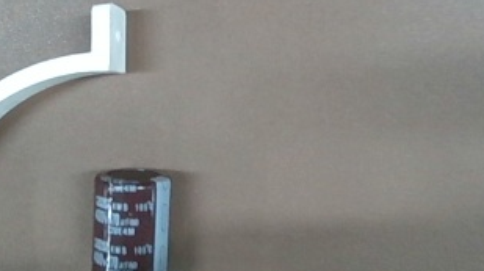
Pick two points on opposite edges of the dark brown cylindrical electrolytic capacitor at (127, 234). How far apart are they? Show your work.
Physical span ≈ 2.7 cm
Edges: (94, 234), (166, 236)
Apparent span = √((166 − 94)² + (236 − 234)²) = 72 px
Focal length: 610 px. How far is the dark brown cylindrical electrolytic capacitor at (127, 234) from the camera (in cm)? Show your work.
Depth = focal length × physical span / apparent span = 610 × 2.7 / 72 = 22.9 cm
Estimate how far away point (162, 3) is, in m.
0.25
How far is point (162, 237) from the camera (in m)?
0.23
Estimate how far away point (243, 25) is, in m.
0.24
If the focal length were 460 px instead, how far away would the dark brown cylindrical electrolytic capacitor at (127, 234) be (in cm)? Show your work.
Depth = focal length × physical span / apparent span = 460 × 2.7 / 72 = 17.2 cm
